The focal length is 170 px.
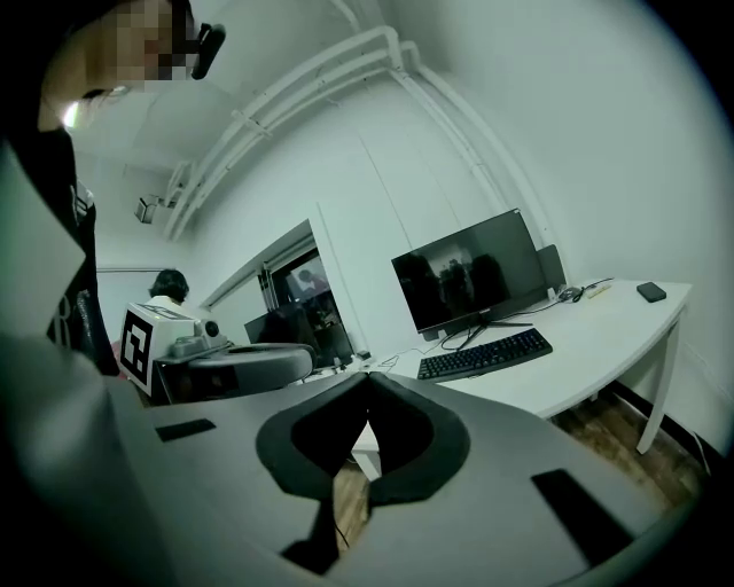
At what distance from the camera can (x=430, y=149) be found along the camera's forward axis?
910mm

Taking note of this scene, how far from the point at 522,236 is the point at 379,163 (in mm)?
965

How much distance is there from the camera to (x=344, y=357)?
1033 mm

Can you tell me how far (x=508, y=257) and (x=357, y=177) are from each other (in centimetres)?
103.5

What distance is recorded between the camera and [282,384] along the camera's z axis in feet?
0.336

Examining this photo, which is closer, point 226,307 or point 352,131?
point 352,131

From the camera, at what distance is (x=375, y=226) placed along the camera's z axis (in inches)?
41.34

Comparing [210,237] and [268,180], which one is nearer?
[268,180]

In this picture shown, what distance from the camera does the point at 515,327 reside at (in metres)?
0.594

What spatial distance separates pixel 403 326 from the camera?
100.9 cm

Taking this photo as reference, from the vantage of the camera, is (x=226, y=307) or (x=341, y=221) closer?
(x=341, y=221)

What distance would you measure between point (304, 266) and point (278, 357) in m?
1.514

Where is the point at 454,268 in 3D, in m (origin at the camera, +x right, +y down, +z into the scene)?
(0.374, -0.085, 0.703)

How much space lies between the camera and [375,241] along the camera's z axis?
3.456 ft

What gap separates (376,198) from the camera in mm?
1040

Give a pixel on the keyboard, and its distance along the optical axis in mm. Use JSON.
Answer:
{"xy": [484, 354], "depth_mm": 492}

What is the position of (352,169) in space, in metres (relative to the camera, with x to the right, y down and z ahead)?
(-0.111, -0.845, 1.083)

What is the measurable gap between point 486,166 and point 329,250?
3.715ft
